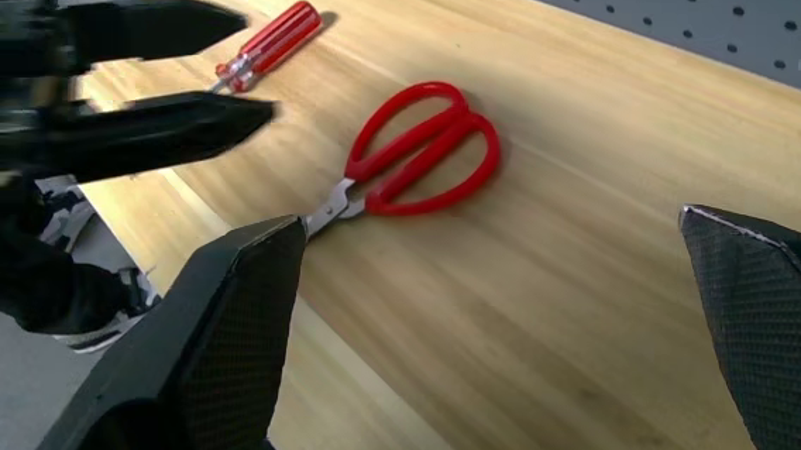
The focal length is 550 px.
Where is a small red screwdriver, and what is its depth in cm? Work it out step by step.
Location: (299, 21)
Edges: (252, 37), (275, 65)
Size in the image = sqrt((275 - 252)^2 + (65 - 37)^2) = 36 px
Actual size: about 2.6 cm
Depth = focal length * actual size / size in the image = 550 * 2.6 / 36 = 39.7 cm
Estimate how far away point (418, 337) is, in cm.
27.9
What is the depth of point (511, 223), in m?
0.30
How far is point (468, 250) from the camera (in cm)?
29.7
